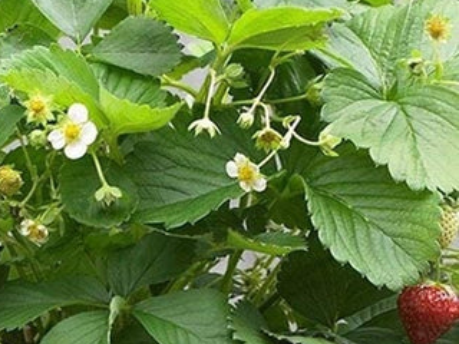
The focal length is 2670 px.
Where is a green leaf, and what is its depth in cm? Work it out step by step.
Position in the image: (372, 220)
Edge pixels: (310, 166), (425, 264)
Size in the image = √((425 − 310)² + (264 − 166)²) = 151 px
Real size ≈ 7.0 cm
Distance = focal length × real size ÷ size in the image = 2670 × 7.0 ÷ 151 = 123.8 cm
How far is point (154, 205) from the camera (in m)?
1.23
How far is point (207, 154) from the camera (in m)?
1.24
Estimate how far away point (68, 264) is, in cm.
127.7
